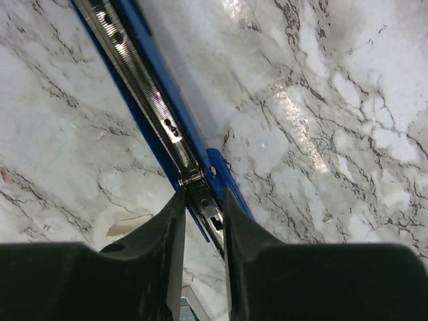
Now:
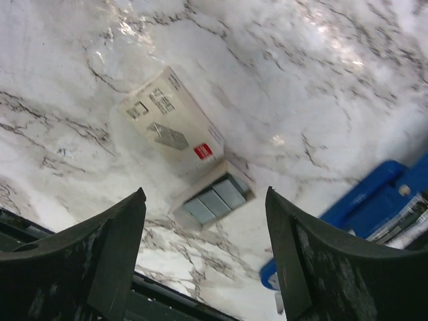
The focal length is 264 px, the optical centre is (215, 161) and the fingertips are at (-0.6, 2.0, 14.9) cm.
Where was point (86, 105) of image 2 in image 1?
[83, 203]
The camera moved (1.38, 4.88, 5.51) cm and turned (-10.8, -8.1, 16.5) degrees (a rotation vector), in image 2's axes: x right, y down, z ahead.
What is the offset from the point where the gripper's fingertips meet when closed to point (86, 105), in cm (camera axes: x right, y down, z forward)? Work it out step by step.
In image 1: (83, 203)
Lens distortion: small
Corrected for the turn = (83, 203) rotated by (10.8, 8.1, -16.5) degrees = (138, 180)
Shift in y = 180 − 105 = 75 px
Pixels from centre = 180 − 161 = 19 px
Depth = (focal length × move down − pixels from centre × move ahead) / shift = (264 × 4.88 − 19 × 5.51) / 75 = (1288.32 − 104.69) / 75 = 1183.63 / 75 = 15.8 cm
Right of the camera = (x − centre x) × depth / focal length = (86 − 215) × 15.8 / 264 = -7.7 cm
Down from the camera = (y − centre y) × depth / focal length = (105 − 161) × 15.8 / 264 = -3.4 cm
Offset = (right, down, depth) − fingertips = (-7.7, -3.4, 15.8) − (-0.6, 2.0, 14.9) = (-7.1, -5.4, 0.9) cm
Between the fingers? no
